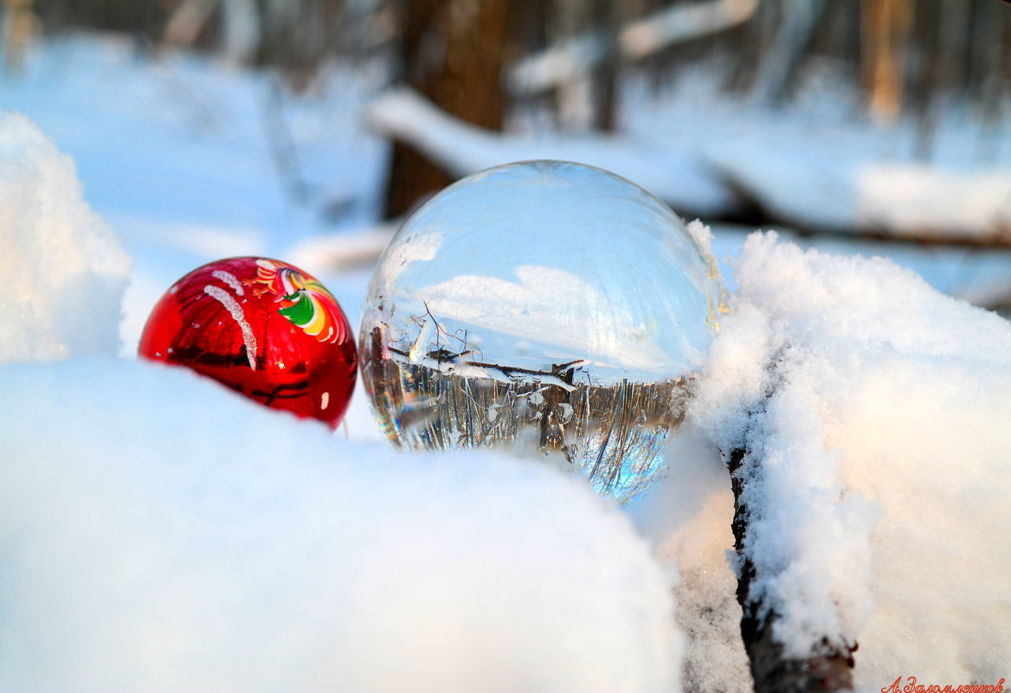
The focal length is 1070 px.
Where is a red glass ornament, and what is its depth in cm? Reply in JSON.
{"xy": [259, 335], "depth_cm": 31.8}
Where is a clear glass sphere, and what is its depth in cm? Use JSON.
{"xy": [541, 321], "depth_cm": 27.8}
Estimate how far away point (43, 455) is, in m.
0.225
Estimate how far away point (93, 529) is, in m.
0.215
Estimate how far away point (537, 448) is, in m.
0.288
